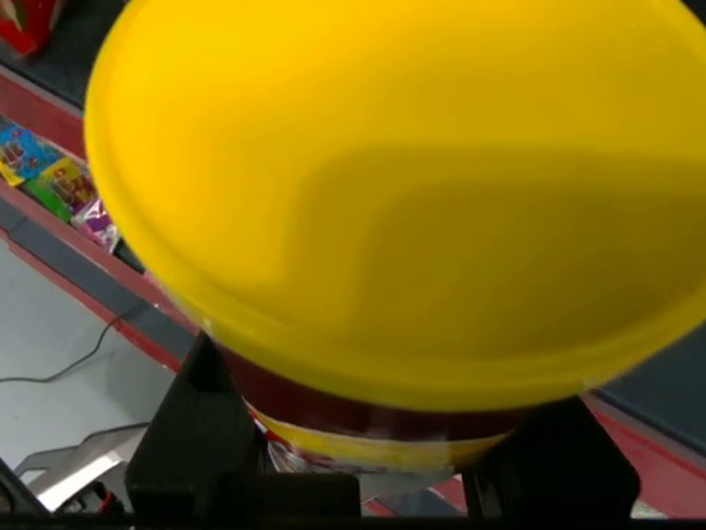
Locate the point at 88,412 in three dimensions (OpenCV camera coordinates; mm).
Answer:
(-634, 356, 1119)

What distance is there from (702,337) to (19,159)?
97.2 centimetres

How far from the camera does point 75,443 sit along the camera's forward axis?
1.095 meters

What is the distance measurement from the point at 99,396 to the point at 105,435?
200mm

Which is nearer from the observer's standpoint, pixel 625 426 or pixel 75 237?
pixel 625 426

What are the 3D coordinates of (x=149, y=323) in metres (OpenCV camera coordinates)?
(-0.482, 0.138, 1.117)

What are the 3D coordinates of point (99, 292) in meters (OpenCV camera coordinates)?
(-0.621, 0.067, 1.144)

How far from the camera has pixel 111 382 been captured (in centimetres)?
114.2

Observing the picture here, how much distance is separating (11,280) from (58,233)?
1.888ft

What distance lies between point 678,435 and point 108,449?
982 millimetres

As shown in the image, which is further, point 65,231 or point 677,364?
point 65,231

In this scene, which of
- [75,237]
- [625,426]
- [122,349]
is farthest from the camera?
[122,349]

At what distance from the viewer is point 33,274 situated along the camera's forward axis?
123.2 centimetres

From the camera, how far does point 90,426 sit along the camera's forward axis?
3.637 ft

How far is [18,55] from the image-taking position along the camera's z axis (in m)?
0.383

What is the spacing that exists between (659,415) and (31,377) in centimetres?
130.9

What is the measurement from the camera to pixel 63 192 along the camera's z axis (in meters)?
0.800

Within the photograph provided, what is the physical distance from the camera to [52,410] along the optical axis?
1.123 meters

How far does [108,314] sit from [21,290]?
300 mm

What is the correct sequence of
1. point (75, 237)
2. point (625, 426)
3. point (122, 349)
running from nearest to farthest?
point (625, 426) < point (75, 237) < point (122, 349)

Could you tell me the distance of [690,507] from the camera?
268 millimetres

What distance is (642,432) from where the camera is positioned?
261mm

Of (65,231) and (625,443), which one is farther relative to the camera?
(65,231)
